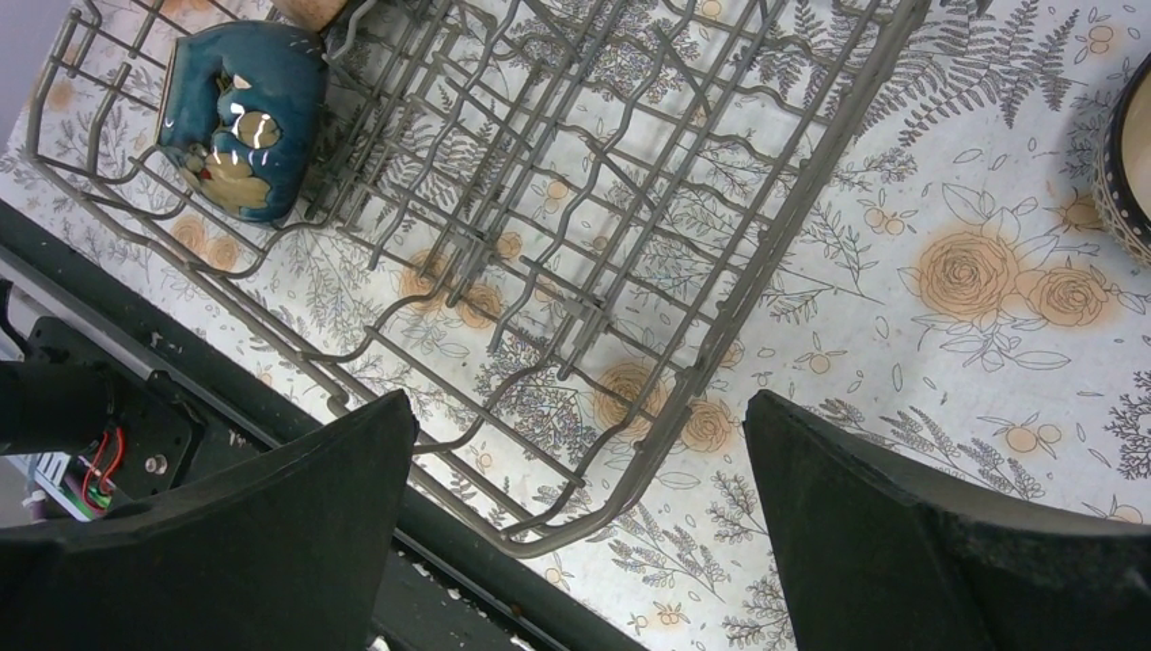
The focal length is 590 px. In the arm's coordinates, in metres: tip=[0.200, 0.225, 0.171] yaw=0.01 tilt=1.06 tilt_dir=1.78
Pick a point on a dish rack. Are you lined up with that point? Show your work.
Dish rack: at (585, 71)
Going straight down, the gripper lands at: (687, 412)
Gap right in the picture ≈ -0.050 m
Gap up in the picture ≈ 0.196 m
Picture right, in the arm's axes = (cos(yaw), sin(yaw)) = (cos(0.01), sin(0.01)) = (1.000, 0.010)
Picture up, in the arm's axes = (-sin(yaw), cos(yaw)) = (-0.010, 1.000)
Move = gap right · picture right + gap up · picture up = -0.050 · (1.000, 0.010) + 0.196 · (-0.010, 1.000) = (-0.052, 0.196) m
New position = tip + move = (0.200, 0.225) + (-0.052, 0.196) = (0.148, 0.421) m
Distance to move = √((-0.052)² + 0.196²) = 0.203 m
Lined up (within 0.02 m)? 0.203 ≥ 0.02, so no
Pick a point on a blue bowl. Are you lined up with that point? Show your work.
Blue bowl: at (246, 84)
Going straight down, the gripper lands at: (687, 412)
Gap right in the picture ≈ -0.204 m
Gap up in the picture ≈ 0.167 m
Picture right, in the arm's axes = (cos(yaw), sin(yaw)) = (cos(0.01), sin(0.01)) = (1.000, 0.010)
Picture up, in the arm's axes = (-sin(yaw), cos(yaw)) = (-0.010, 1.000)
Move = gap right · picture right + gap up · picture up = -0.204 · (1.000, 0.010) + 0.167 · (-0.010, 1.000) = (-0.206, 0.165) m
New position = tip + move = (0.200, 0.225) + (-0.206, 0.165) = (-0.006, 0.390) m
Distance to move = √((-0.206)² + 0.165²) = 0.264 m
Lined up (within 0.02 m)? 0.264 ≥ 0.02, so no
